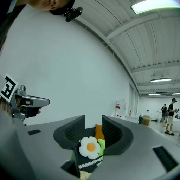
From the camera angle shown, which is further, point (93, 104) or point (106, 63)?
point (106, 63)

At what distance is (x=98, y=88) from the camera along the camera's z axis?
3.184 feet

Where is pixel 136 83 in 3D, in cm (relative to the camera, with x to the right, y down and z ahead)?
(281.6, -39.9, 257.6)

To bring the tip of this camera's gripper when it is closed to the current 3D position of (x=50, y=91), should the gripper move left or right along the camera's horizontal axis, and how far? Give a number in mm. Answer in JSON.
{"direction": "left", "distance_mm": 455}

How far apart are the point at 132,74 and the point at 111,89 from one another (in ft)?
6.018

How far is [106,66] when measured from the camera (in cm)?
117.2

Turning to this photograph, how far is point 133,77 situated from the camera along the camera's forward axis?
2.169 m

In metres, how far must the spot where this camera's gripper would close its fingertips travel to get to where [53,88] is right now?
0.626

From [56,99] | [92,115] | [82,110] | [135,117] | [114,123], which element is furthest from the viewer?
[135,117]

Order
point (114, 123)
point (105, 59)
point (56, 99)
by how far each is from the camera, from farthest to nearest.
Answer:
point (105, 59)
point (56, 99)
point (114, 123)

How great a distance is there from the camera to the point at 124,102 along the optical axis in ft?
3.778

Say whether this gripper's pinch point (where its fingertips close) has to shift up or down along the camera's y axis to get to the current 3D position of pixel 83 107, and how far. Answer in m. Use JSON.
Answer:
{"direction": "down", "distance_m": 0.213}

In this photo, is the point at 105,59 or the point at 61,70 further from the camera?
the point at 105,59

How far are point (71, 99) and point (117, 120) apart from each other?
676mm

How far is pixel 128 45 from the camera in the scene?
1089mm

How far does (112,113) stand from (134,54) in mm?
2047

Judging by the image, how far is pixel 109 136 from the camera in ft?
0.227

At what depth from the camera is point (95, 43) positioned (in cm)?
100.1

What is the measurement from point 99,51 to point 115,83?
35.25 inches

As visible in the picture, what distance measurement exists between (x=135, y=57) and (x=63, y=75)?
2.314m

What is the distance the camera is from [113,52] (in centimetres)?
144.2

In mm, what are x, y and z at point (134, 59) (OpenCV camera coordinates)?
(1658, -1157, 1453)

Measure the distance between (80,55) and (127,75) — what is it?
228.2cm

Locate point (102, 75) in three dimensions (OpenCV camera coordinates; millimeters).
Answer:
(257, -311, 1059)

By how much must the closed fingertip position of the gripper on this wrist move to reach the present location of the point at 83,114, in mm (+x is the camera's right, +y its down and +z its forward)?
(-101, 310, 653)

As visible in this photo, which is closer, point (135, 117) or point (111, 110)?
point (111, 110)

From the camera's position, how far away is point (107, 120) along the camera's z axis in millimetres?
75
